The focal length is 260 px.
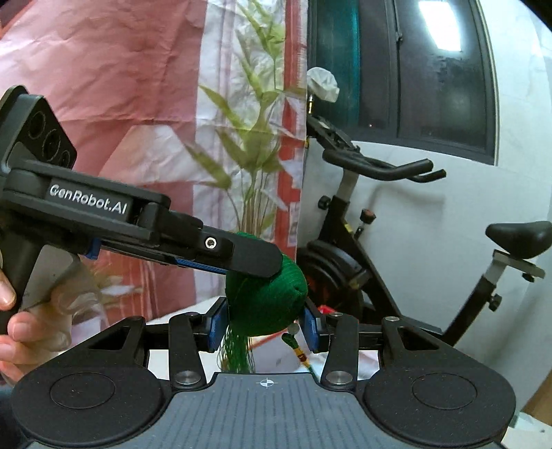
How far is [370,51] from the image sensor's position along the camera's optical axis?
40.68 inches

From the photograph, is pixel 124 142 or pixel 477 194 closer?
pixel 124 142

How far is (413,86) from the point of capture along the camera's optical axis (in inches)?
35.85

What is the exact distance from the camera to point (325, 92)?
1.101 m

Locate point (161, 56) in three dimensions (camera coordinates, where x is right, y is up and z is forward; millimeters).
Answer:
(-210, 373, 394)

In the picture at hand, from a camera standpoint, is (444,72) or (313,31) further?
(313,31)

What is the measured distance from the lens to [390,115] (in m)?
1.038

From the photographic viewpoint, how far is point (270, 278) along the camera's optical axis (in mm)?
133

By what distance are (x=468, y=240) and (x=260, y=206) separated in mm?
812

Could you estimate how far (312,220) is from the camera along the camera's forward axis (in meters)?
1.251

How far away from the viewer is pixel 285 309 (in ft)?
0.438

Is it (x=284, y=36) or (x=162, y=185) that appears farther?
(x=284, y=36)

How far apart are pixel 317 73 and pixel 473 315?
4.128 ft

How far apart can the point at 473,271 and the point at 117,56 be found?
4.177 feet

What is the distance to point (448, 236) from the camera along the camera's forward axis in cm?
83.3

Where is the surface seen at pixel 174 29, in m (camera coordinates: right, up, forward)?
(-0.193, 0.448, 0.383)

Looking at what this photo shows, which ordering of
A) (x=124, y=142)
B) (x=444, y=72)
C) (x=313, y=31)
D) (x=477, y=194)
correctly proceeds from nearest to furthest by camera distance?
(x=124, y=142) → (x=477, y=194) → (x=444, y=72) → (x=313, y=31)

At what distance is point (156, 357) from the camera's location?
44.4 cm

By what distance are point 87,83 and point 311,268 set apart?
92.1 centimetres

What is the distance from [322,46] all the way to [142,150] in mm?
1415

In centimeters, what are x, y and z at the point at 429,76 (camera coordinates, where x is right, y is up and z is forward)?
(76.8, 76.4, 83.4)

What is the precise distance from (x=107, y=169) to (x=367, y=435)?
1.670 feet

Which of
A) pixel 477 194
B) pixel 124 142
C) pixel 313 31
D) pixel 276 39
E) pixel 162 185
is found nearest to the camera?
pixel 124 142
